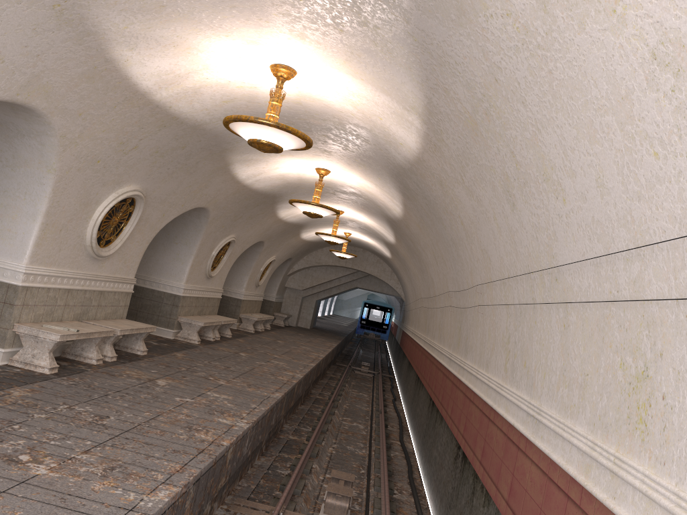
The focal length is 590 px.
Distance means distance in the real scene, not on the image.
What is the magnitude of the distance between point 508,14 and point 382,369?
24.5 m

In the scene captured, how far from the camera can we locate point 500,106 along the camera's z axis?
395 cm

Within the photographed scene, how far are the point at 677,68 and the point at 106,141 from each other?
6.73 m

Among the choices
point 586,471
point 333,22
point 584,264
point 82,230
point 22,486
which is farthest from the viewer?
point 82,230

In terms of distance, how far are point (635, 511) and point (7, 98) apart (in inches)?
234

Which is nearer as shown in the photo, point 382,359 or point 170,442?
point 170,442

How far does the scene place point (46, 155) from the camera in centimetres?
684

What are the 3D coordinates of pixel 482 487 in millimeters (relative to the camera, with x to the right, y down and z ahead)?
(1377, 2284, 5914)

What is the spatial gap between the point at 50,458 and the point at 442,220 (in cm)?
551

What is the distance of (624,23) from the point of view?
2290mm

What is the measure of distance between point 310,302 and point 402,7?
2433 centimetres

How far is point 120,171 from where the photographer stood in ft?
26.9

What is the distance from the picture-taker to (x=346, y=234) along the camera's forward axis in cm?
2091

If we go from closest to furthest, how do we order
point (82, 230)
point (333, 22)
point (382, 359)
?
point (333, 22) → point (82, 230) → point (382, 359)

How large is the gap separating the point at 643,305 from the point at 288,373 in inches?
379

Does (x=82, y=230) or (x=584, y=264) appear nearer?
(x=584, y=264)

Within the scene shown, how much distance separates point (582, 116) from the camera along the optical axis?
2939 millimetres

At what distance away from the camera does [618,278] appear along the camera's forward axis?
297 cm

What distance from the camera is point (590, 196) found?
10.4 feet

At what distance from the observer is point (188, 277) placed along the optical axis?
43.8 feet

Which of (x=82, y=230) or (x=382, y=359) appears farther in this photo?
(x=382, y=359)

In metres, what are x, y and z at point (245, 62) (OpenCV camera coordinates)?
(-1.08, -2.14, 6.54)

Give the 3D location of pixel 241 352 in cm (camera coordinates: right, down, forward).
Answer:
(-232, 216, 1351)
